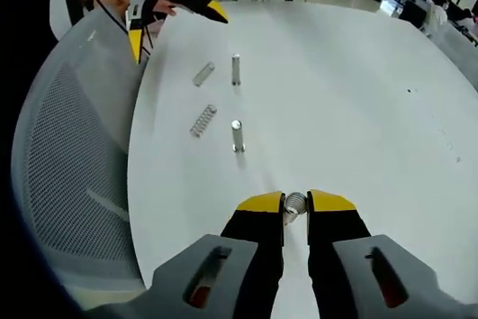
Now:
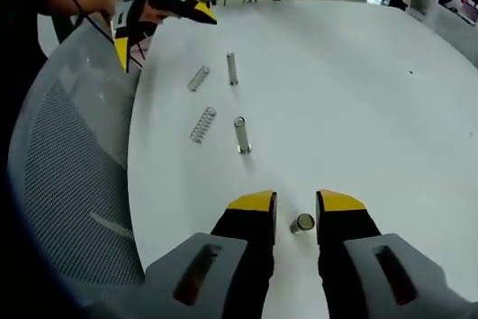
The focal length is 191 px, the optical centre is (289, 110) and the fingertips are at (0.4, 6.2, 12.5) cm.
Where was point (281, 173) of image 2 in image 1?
[271, 173]
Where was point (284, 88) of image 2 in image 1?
[284, 94]
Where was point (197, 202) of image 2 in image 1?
[192, 191]
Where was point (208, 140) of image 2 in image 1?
[207, 136]
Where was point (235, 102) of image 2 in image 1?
[236, 102]
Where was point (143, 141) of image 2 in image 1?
[146, 132]
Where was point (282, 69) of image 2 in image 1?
[284, 75]
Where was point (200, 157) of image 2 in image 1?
[198, 151]
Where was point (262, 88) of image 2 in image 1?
[263, 92]
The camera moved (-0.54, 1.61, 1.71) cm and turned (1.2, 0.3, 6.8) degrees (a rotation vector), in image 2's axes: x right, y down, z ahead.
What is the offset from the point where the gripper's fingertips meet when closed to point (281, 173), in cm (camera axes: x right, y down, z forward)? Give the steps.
Same point in image 1: (271, 173)
Lens distortion: small
Without the rotation = (271, 173) rotated by (-1.2, -0.3, -6.8) degrees = (278, 179)
Parallax in y = 179 - 173 = 6 px, too small to triangulate
Depth by eye ≈ 21.4 cm
Right of the camera ≈ -1.0 cm
Down from the camera ≈ 7.4 cm
From the fingertips = (right, down, depth) - fingertips = (-1.0, 7.4, 21.4) - (0.4, 6.2, 12.5) = (-1.4, 1.2, 8.9) cm
Is that point where the fingertips would close? no
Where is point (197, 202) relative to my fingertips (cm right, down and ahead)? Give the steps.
Same point in image 1: (192, 191)
Lens distortion: too large to triangulate
Depth by eye ≈ 17.7 cm
Right of the camera ≈ -10.3 cm
Down from the camera ≈ 10.3 cm
From the fingertips = (right, down, depth) - fingertips = (-10.3, 10.3, 17.7) - (0.4, 6.2, 12.5) = (-10.7, 4.1, 5.2) cm
Is that point where the fingertips would close? no
